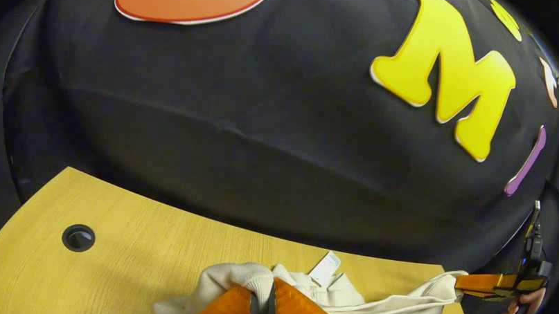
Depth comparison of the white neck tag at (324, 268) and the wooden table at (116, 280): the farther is the white neck tag.
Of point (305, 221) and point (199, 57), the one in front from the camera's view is point (199, 57).
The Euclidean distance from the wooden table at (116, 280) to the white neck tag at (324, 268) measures thirty-four centimetres.
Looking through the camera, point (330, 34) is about twenty-five centimetres away.
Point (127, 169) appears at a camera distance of thirty-three centimetres.
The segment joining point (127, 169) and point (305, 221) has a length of thirty-five centimetres.
